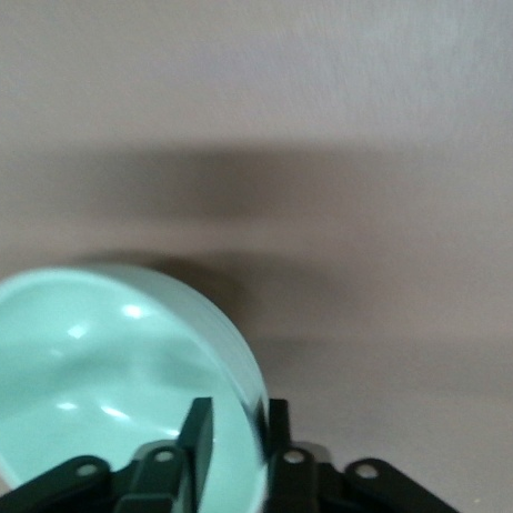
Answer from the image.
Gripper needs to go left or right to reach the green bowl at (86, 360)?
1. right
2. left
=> 2.
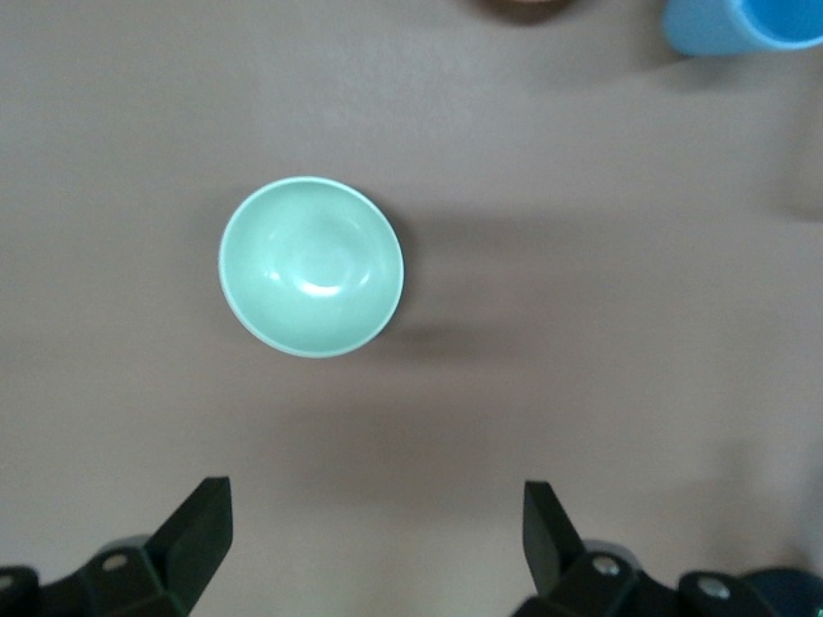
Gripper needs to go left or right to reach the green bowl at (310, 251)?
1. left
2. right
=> 1.
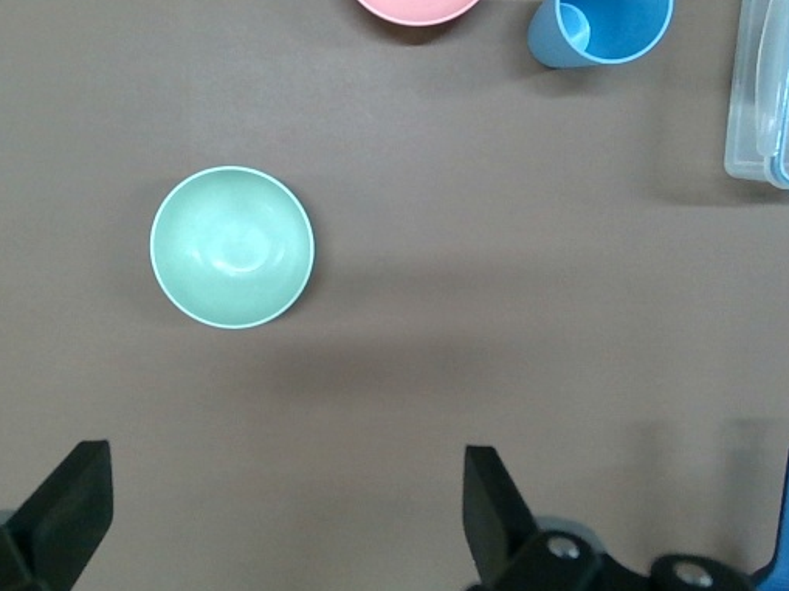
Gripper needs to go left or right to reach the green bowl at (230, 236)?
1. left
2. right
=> 1.
